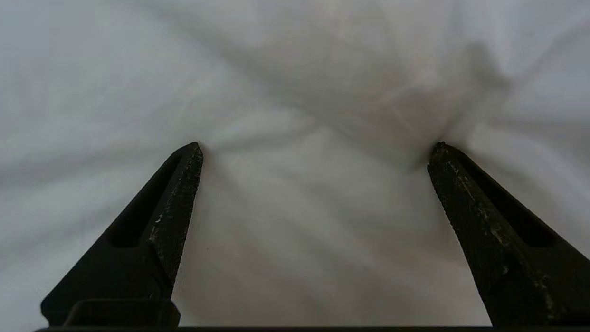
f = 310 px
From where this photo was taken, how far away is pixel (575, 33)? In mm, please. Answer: 116 millimeters
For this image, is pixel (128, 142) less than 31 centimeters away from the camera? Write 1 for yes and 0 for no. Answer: 1
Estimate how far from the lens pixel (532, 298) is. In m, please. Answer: 0.070 meters
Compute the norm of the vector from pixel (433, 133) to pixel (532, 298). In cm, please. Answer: 7.3 centimeters
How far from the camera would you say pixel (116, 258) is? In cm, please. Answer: 7.3 centimeters
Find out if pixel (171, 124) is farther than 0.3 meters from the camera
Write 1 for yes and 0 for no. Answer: 0
